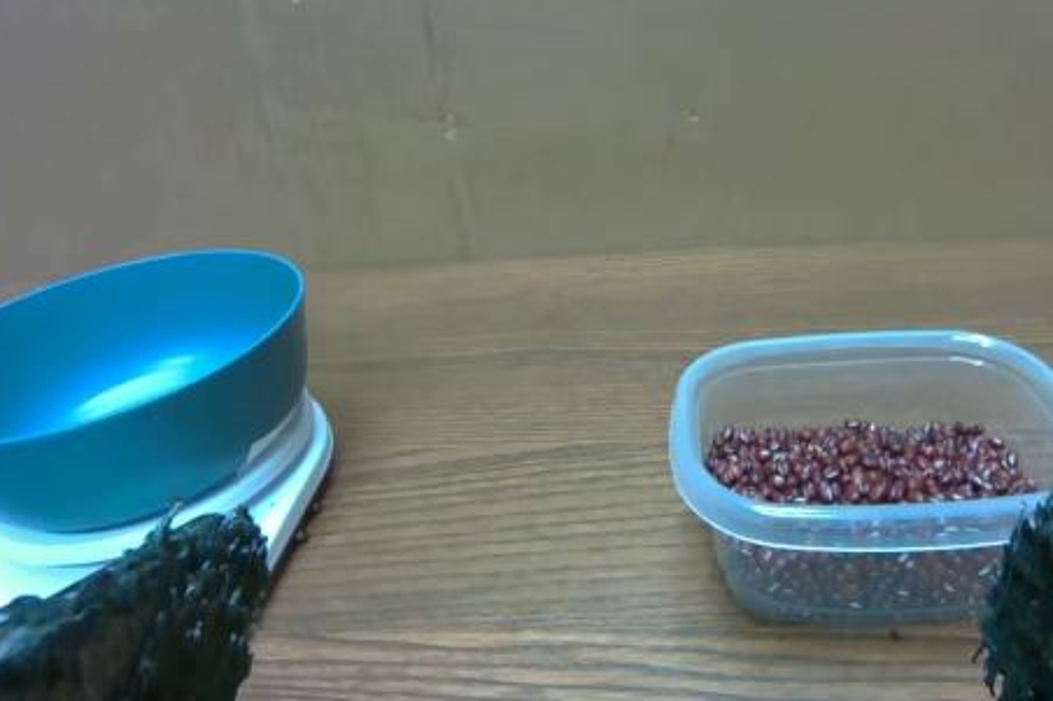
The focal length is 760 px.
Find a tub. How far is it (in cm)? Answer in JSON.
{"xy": [900, 387], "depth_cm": 34.8}
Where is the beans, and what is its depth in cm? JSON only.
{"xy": [865, 462], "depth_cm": 31.5}
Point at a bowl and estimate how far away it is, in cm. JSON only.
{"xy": [108, 387], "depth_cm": 39.9}
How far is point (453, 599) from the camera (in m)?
0.319
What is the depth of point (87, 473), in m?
0.285
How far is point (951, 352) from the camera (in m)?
0.340
